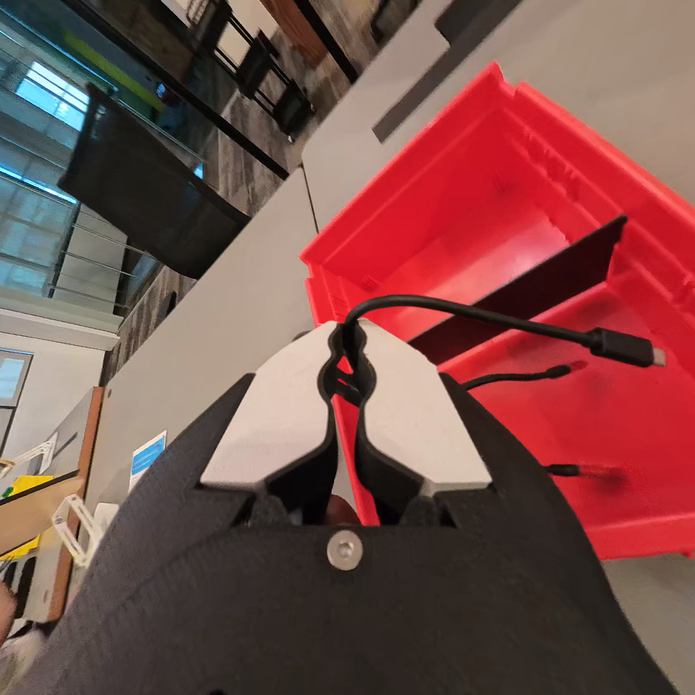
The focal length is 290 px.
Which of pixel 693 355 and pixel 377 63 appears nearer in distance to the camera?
pixel 693 355

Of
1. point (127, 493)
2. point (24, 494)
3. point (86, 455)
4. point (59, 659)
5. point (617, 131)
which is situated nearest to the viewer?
point (59, 659)

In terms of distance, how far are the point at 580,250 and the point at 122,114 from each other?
0.963 meters

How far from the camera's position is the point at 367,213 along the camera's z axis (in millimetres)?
278

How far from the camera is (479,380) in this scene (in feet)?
0.724

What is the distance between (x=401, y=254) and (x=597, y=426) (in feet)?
0.758

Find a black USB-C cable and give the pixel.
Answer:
[470,310]

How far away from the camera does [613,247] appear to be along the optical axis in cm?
17.4

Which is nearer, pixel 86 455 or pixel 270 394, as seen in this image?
pixel 270 394

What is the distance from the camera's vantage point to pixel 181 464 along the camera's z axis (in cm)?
6.7

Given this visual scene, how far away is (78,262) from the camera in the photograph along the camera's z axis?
414.9cm

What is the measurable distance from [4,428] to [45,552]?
351.5cm

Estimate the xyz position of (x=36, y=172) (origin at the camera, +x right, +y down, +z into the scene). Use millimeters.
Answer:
(-4419, -2480, 4141)

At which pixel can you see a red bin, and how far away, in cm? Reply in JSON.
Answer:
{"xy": [470, 210], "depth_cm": 29.5}

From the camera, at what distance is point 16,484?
1.296 metres

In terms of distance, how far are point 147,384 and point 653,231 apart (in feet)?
3.478

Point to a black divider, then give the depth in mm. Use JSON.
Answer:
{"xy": [526, 293], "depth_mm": 195}

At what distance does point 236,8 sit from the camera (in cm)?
269.2

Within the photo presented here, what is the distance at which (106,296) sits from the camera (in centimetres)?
429.4

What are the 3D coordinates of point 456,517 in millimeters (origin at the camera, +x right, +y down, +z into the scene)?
(21, 33, 57)
